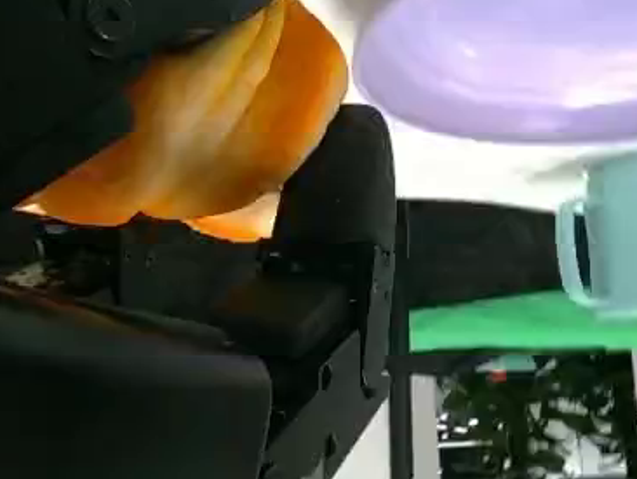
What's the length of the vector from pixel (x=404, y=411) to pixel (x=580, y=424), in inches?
Estimated: 150.9 inches.
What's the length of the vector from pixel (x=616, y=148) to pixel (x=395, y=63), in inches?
Estimated: 9.1 inches.
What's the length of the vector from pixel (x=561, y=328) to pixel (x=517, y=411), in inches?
Estimated: 141.8 inches.
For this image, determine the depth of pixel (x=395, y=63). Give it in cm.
24.1 centimetres or so.
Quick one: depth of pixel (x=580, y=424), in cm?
Its depth is about 417.9 centimetres.
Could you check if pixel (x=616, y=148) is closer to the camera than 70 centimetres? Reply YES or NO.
YES
